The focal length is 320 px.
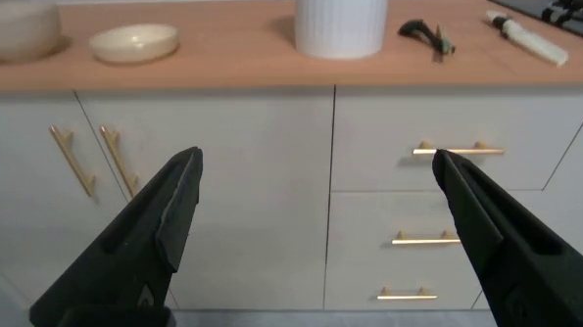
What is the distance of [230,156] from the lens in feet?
1.672

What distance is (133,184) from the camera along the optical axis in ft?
1.813

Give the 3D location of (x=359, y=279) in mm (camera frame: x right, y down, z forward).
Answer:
(152, 262, 713)

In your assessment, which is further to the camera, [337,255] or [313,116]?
[337,255]

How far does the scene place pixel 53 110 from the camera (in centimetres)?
46.4

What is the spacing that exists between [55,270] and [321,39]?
2.542ft

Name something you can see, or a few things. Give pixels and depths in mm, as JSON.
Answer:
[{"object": "drawers", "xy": [455, 142], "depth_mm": 484}]

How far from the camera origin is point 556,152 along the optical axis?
49.2cm

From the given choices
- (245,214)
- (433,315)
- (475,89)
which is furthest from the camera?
(433,315)

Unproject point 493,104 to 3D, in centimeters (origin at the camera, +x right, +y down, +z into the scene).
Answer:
(28.4, -8.3, 44.1)

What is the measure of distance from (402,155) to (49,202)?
63.0cm

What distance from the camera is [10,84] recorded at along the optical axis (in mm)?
425

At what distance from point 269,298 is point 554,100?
68.0cm

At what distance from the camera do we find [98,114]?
1.541 feet

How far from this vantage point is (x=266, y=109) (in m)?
0.454

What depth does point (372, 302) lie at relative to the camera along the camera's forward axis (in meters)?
0.772

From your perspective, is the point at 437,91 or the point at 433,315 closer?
the point at 437,91

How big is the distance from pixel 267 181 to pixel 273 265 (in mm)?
242
